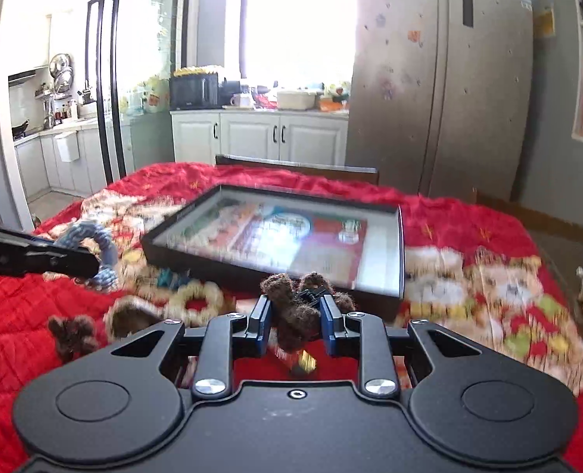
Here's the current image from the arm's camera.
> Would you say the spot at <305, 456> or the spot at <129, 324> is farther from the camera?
spot at <129, 324>
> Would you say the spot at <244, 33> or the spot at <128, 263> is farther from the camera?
spot at <244, 33>
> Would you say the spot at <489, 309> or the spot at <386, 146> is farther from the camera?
spot at <386, 146>
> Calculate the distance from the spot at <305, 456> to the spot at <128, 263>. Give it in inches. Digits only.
15.2
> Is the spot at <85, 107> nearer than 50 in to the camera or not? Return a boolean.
false
